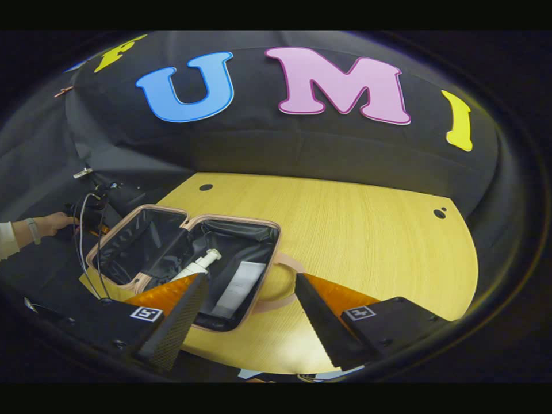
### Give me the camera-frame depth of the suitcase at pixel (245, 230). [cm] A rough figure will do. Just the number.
40

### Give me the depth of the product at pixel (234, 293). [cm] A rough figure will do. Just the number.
30

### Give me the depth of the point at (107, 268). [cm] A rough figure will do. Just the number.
27

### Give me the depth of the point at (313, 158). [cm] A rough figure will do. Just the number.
54

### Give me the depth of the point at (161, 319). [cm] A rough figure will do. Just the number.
5

